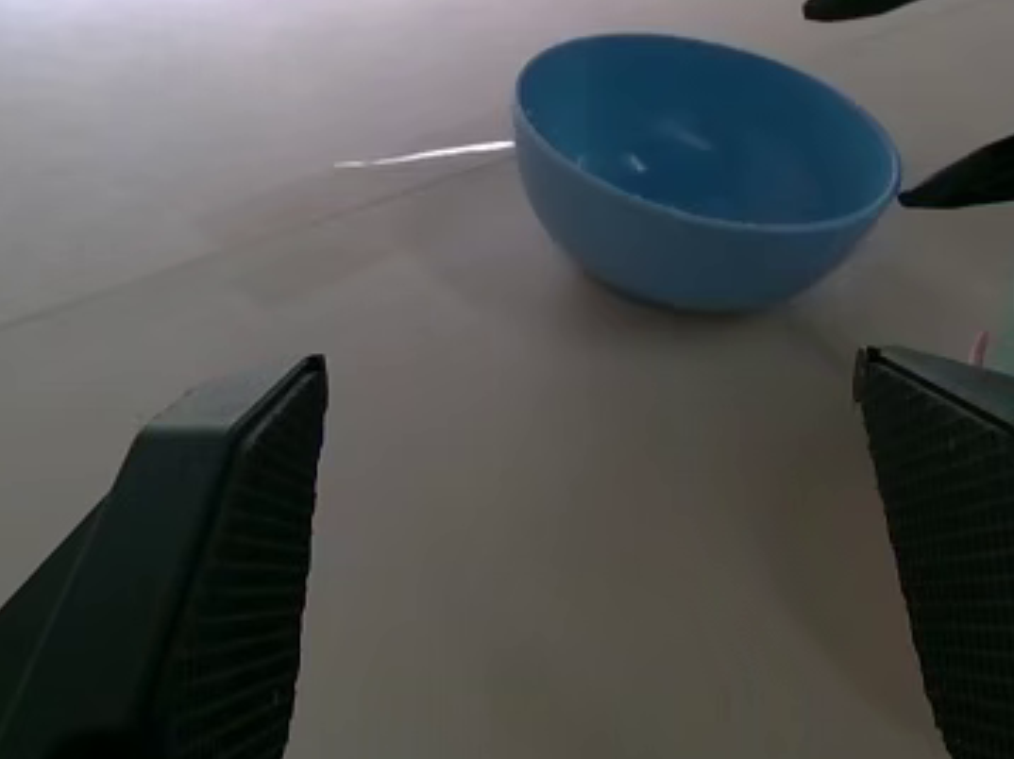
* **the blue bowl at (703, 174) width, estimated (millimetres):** 107
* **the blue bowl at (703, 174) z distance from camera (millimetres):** 408
